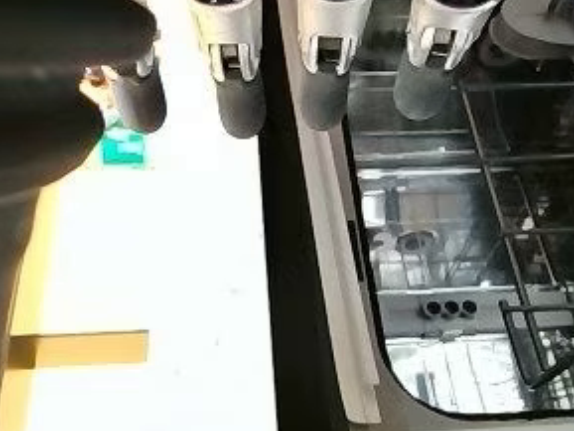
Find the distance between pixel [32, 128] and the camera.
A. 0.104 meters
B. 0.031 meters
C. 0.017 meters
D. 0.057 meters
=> D.
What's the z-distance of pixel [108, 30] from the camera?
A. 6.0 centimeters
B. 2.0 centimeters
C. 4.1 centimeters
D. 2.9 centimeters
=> A.
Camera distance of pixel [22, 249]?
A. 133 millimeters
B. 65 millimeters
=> B.
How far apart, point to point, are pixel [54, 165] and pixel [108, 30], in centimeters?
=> 1.4 centimeters
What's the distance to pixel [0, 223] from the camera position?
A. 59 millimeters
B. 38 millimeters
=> A.
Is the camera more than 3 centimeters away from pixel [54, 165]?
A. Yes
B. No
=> A.
